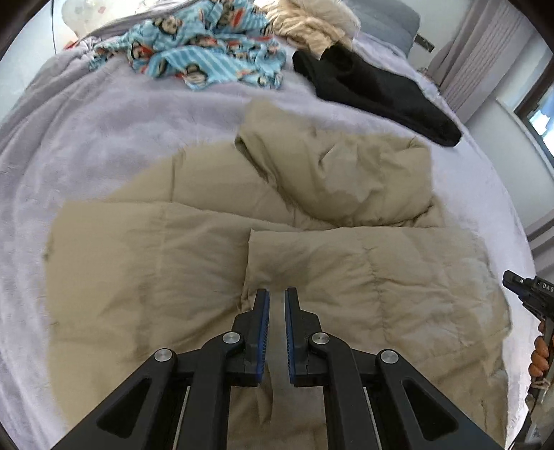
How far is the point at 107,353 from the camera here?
93 mm

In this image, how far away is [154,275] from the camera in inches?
4.74

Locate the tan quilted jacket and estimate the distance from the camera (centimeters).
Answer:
(311,216), 19.8 centimeters

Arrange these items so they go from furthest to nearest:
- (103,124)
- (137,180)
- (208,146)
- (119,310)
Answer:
(103,124) → (208,146) → (137,180) → (119,310)

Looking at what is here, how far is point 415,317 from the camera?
145mm

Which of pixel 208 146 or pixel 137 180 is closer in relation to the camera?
pixel 137 180

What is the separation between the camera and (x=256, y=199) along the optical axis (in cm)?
17.7

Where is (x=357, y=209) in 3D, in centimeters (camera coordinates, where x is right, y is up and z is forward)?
(7.7, 1.5, 20.0)

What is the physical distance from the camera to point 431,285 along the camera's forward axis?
0.527ft

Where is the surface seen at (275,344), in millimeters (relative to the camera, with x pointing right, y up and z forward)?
(-1, -76, 125)

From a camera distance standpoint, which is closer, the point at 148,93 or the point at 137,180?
the point at 137,180

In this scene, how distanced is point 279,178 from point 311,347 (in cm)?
14.6

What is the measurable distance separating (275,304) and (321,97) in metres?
0.36

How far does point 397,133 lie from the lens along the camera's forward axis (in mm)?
362

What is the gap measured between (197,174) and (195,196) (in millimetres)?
19

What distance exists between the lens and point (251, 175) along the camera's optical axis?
0.594 ft

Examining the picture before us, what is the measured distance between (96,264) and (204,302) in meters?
0.08

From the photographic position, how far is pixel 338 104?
13.14 inches
